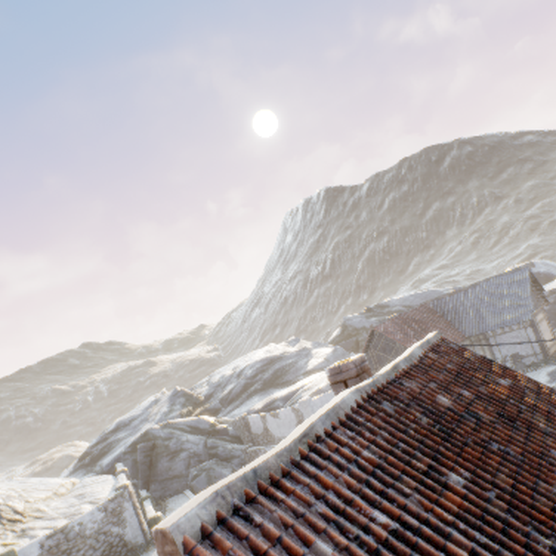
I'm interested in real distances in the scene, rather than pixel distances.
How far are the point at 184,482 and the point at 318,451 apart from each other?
29283 mm

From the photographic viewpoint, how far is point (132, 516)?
2253 cm

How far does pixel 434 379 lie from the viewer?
745 centimetres

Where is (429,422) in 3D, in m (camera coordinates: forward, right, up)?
(5.99, 1.99, -1.90)

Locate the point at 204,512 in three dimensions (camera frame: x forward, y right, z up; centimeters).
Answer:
(350, -56, -182)

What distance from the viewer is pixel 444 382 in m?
7.51

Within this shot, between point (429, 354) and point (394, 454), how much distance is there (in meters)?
3.79

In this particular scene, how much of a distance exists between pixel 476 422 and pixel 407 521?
2817 millimetres

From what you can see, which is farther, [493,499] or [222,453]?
[222,453]

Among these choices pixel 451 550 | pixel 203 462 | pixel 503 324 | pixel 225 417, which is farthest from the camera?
pixel 225 417

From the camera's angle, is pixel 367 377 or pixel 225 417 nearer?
pixel 367 377

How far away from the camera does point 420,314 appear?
3276cm

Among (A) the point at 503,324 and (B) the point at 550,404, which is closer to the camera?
(B) the point at 550,404

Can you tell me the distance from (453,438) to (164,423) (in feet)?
105

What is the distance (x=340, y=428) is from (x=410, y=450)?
32.9 inches

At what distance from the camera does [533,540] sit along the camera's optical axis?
14.4 feet

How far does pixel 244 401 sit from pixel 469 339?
65.3 ft

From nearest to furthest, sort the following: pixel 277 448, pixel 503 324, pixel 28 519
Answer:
pixel 277 448 < pixel 28 519 < pixel 503 324

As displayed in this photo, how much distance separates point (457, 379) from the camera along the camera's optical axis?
7.78 m

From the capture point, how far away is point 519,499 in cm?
494

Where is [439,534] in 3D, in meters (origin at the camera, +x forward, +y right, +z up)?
(4.10, 1.49, -2.36)

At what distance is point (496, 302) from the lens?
1203 inches

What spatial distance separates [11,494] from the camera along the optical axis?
2726 cm
